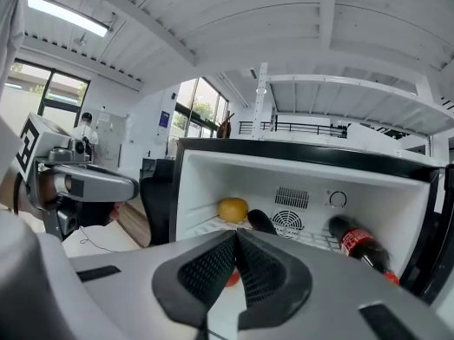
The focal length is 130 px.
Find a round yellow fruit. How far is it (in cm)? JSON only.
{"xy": [233, 209], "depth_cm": 28.5}
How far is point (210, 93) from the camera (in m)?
5.21
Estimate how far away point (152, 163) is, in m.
2.99
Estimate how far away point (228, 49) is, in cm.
153.9
